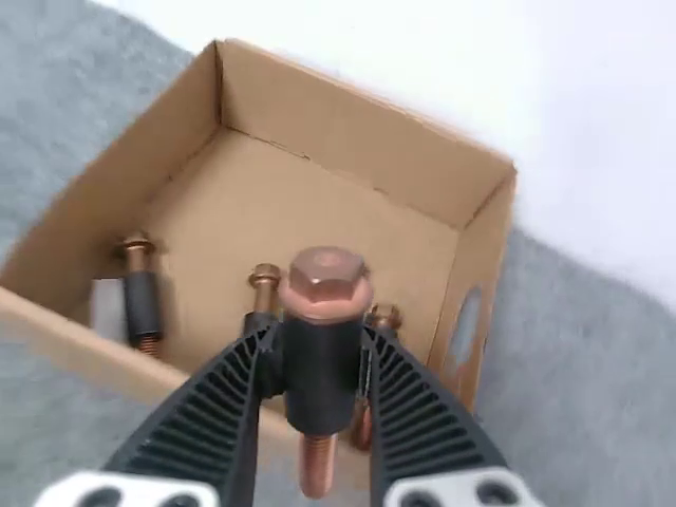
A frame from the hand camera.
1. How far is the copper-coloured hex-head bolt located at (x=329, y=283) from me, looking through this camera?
About 103 mm from the camera.
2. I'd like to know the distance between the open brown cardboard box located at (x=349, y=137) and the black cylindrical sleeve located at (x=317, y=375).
About 222 mm, straight-line.
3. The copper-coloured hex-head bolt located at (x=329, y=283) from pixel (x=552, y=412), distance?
Estimated: 240 mm.
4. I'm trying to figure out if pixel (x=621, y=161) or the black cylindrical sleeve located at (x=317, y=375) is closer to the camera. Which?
The black cylindrical sleeve located at (x=317, y=375).
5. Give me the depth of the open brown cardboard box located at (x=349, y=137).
Its depth is about 309 mm.
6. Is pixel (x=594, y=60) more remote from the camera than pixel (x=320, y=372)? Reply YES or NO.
YES
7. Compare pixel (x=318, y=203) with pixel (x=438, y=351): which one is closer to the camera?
That's pixel (x=438, y=351).
